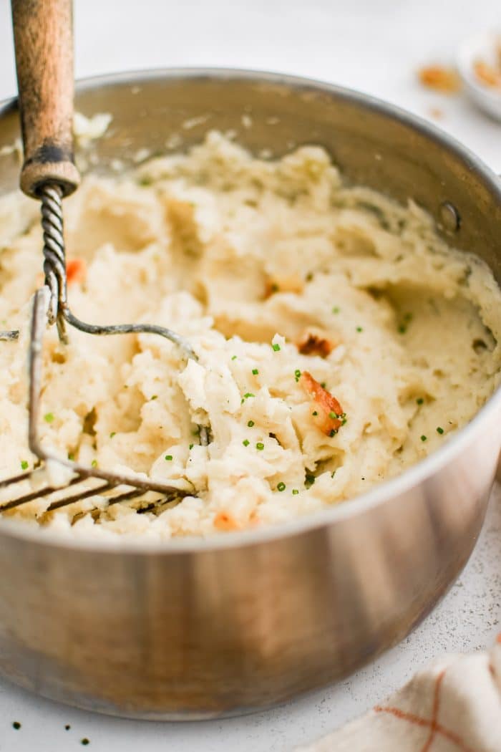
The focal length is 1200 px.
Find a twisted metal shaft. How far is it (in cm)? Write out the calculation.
Pixel: (54, 248)
Opposite edges: (50, 183), (55, 321)
Apparent span = √((55 − 50)² + (321 − 183)²) = 138 px
True span ≈ 5.8 cm
Depth = focal length × true span / apparent span = 1200 × 5.8 / 138 = 50.4 cm
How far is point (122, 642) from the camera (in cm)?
41.4
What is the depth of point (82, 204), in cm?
59.5
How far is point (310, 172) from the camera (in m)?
0.602
